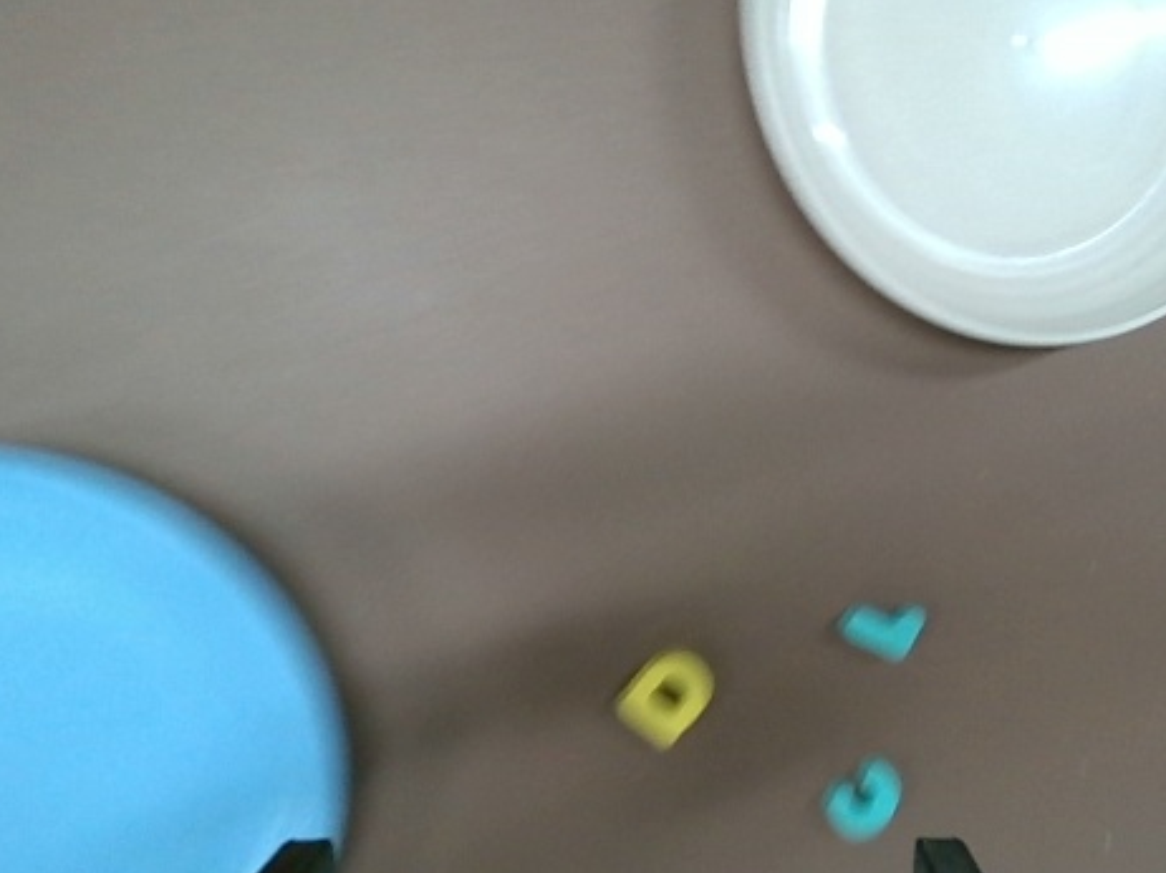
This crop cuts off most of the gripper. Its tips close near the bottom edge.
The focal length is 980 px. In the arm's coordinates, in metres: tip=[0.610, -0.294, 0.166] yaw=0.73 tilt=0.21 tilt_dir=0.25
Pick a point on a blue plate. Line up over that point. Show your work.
Blue plate: pixel (107, 712)
Where the gripper would land: (566, 591)
Error right in the image ≈ -0.139 m
Error up in the image ≈ -0.025 m
Image right, in the arm's axes = (cos(yaw), sin(yaw)) = (cos(0.73), sin(0.73)) = (0.745, 0.667)
Image up, in the arm's axes = (-sin(yaw), cos(yaw)) = (-0.667, 0.745)
Move = error right × image right + error up × image up = -0.139 × (0.745, 0.667) + (-0.025) × (-0.667, 0.745) = (-0.087, -0.111) m
New position = tip + move = (0.610, -0.294) + (-0.087, -0.111) = (0.523, -0.405) m
Distance to move = √((-0.087)² + (-0.111)²) = 0.141 m
Lined up to begin with (within 0.02 m)? 0.141 ≥ 0.02, so no
